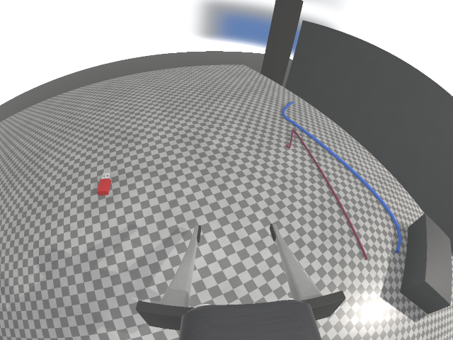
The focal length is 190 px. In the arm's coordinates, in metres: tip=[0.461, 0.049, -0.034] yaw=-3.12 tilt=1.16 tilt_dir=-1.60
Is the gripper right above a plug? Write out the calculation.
Plug: pixel (104, 184)
Where the gripper would land, going straight down: (227, 249)
Offset right in the picture ≈ -0.157 m
Offset up in the picture ≈ 0.063 m
Picture right, in the arm's axes = (cos(yaw), sin(yaw)) = (cos(-3.12), sin(-3.12)) = (-1.000, -0.022)
Picture up, in the arm's axes = (-sin(yaw), cos(yaw)) = (0.022, -1.000)
Move = offset right · picture right + offset up · picture up = -0.157 · (-1.000, -0.022) + 0.063 · (0.022, -1.000) = (0.158, -0.060) m
New position = tip + move = (0.461, 0.049) + (0.158, -0.060) = (0.619, -0.011) m
Distance to move = √(0.158² + (-0.060)²) = 0.169 m
Lined up (within 0.02 m)? 0.169 ≥ 0.02, so no
